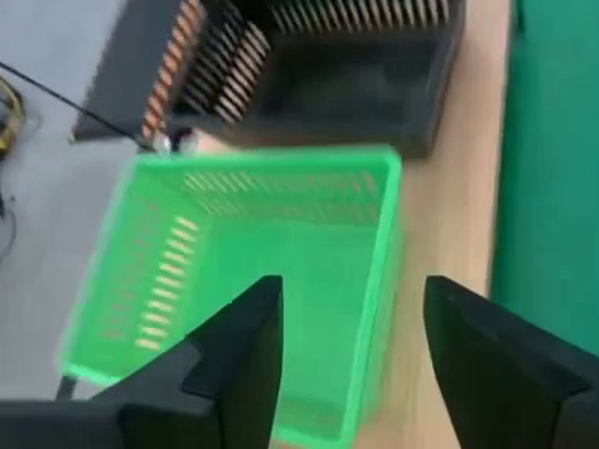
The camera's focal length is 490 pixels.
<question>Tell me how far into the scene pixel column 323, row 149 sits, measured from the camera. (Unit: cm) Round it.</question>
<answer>26 cm</answer>
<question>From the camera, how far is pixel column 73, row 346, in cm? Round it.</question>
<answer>23 cm</answer>
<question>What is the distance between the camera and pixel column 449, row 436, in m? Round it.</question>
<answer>0.19 m</answer>
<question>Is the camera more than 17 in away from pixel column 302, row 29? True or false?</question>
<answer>false</answer>
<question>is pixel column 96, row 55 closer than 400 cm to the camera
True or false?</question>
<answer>true</answer>
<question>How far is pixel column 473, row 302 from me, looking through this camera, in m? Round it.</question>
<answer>0.09 m</answer>
